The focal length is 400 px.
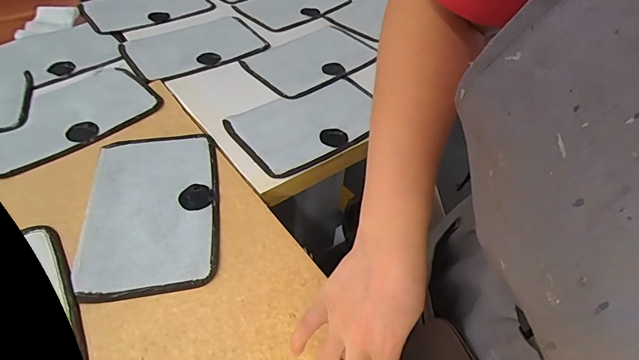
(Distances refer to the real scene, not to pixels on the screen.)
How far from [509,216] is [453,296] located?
190mm

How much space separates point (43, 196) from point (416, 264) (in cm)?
41.0

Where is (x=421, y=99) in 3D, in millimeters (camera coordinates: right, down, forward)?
(75, -59, 298)

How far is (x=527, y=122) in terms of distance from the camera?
0.148m

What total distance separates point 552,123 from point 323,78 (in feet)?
1.732

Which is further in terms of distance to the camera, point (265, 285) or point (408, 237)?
point (265, 285)

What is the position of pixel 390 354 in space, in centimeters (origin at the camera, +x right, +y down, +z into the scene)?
(5.2, 12.6, 29.2)

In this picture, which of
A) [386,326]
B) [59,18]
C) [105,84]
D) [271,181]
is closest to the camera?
[386,326]

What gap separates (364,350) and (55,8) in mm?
772

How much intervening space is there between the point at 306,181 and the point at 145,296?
0.751 ft

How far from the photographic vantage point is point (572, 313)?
13.1cm

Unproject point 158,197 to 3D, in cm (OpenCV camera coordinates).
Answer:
(-18.4, 2.0, 46.1)

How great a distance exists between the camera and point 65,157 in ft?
1.611

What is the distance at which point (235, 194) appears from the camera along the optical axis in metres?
0.468

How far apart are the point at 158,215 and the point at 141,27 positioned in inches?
16.55

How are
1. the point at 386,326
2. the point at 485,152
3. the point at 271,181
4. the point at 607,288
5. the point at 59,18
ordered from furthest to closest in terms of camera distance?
the point at 59,18 > the point at 271,181 > the point at 386,326 > the point at 485,152 > the point at 607,288

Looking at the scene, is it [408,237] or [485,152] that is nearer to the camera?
[485,152]

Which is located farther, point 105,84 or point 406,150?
point 105,84

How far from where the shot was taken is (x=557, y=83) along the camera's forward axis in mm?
138

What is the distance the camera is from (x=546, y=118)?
14.0cm

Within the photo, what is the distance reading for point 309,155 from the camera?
1.708 feet

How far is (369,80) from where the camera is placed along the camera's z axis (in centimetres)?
67.2

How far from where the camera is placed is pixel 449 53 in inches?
11.65
